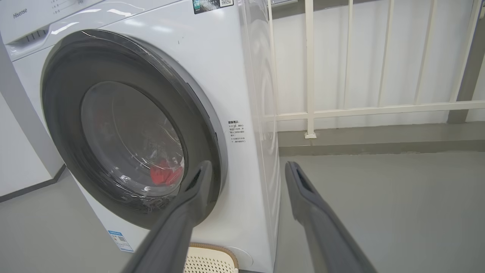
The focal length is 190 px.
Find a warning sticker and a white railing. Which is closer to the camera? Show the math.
Warning sticker: pixel (236, 126), depth ≈ 36.6 cm
White railing: pixel (310, 115), depth ≈ 127.6 cm
Compare the depths: 36.6 < 127.6
Closer to the camera: warning sticker
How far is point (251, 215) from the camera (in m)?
0.465
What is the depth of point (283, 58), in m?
1.233
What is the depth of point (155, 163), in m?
0.582
